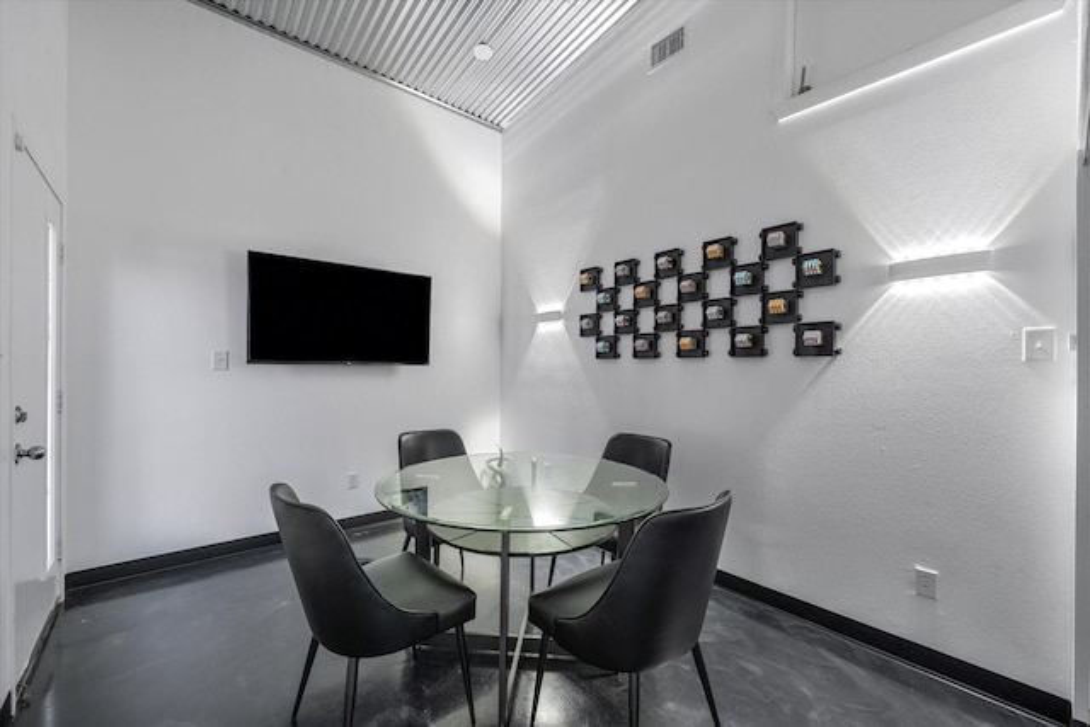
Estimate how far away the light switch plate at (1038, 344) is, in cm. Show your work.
Edge pixels: (1038, 326), (1038, 362)
Real size ≈ 13.8 cm
Size in pixels = 362 - 326 = 36 px
Focal length ≈ 470 px
Distance from the camera = focal length · real size / size in pixels = 470 · 13.8 / 36 = 180.2 cm
